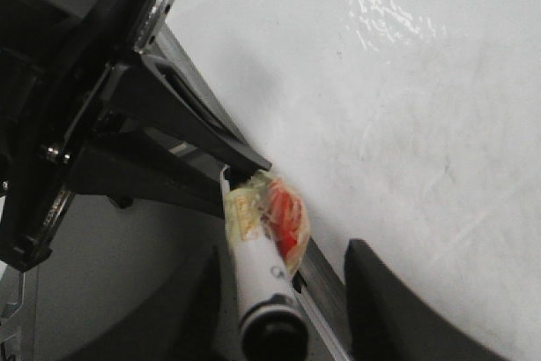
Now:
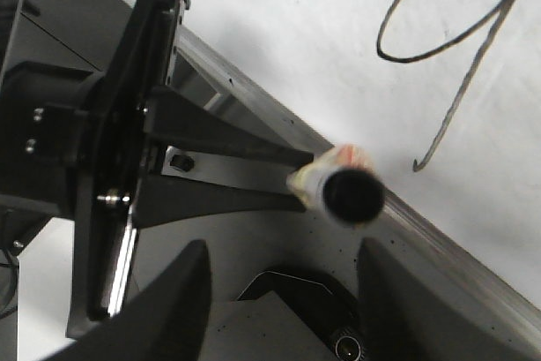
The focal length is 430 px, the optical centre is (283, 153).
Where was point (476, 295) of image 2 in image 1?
out of view
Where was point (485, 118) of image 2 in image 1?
[460, 254]
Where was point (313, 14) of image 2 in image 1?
[330, 109]
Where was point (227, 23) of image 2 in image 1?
[245, 88]
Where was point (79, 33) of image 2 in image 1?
hidden
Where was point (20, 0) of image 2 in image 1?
moved
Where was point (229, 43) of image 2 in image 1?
[239, 106]
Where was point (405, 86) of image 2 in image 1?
[395, 201]
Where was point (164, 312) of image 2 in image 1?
on the gripper
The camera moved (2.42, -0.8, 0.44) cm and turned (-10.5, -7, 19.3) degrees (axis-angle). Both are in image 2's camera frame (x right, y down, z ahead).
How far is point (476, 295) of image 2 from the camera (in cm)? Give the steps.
Match in image 1: out of view, so can't triangulate
Estimated depth ≈ 22.6 cm
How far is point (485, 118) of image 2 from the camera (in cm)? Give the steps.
Match in image 1: (460, 254)
Lens distortion: small
Without the rotation = (460, 254) rotated by (10.5, 7, -19.3) degrees = (533, 103)
Shift in x = 533 − 485 = 48 px
Pixels from centre = 533 − 283 = 250 px
Depth = (focal length × move right − pixels from centre × move ahead) ÷ shift = (430 × 2.42 − 250 × 0.44) ÷ 48 = (1040.6 − 110) ÷ 48 = 930.6 ÷ 48 = 19.4 cm
